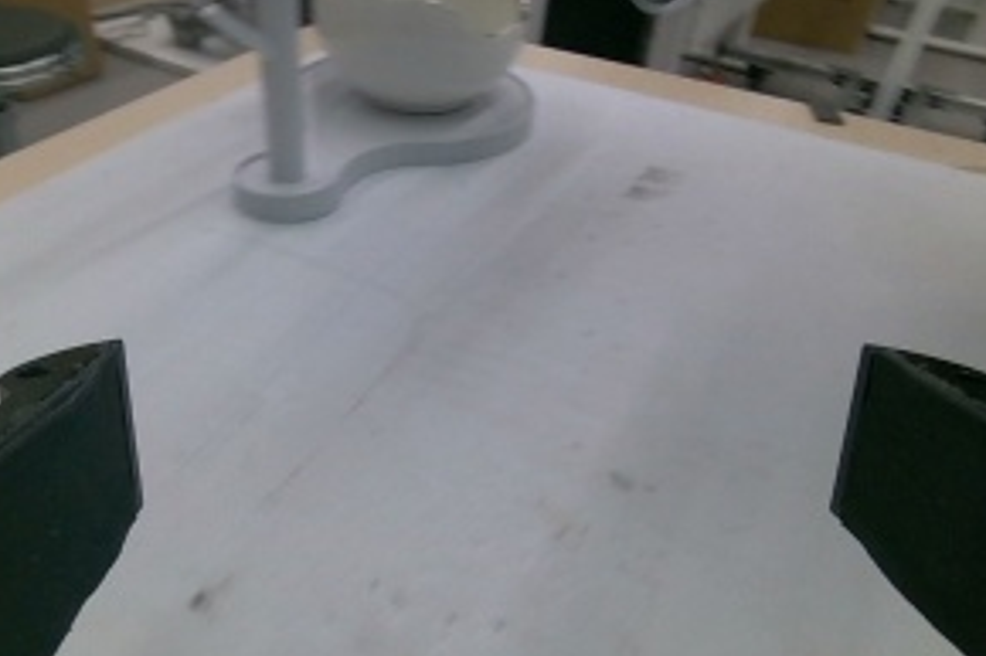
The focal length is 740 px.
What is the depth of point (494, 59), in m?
0.44
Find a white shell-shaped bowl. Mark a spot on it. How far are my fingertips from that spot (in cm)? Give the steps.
Where the fingertips would meet: at (478, 374), depth: about 11.2 cm
White shell-shaped bowl: at (419, 5), depth: about 40.3 cm
Forward = object depth - fingertip depth = 40.3 - 11.2 = 29.1 cm
Right of the fingertips: about -0.4 cm
Down from the fingertips: about -18.6 cm
Distance = sqrt(forward^2 + right^2 + down^2) = sqrt(29.1^2 + (-0.4)^2 + (-18.6)^2) = 34.5 cm
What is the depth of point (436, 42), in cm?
41.7
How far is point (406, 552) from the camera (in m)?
0.23
